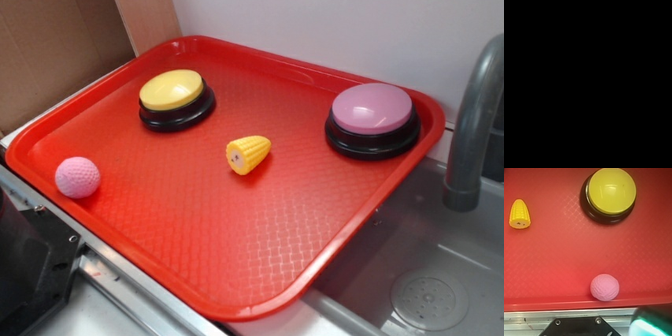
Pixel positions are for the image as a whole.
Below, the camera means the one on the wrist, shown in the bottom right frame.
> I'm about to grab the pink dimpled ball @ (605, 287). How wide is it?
About 4.1cm.
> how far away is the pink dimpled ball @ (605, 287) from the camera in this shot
It's 25.4cm away.
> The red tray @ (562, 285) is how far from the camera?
Its depth is about 28.0cm.
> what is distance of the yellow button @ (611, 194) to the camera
It's roughly 25.2cm from the lens.
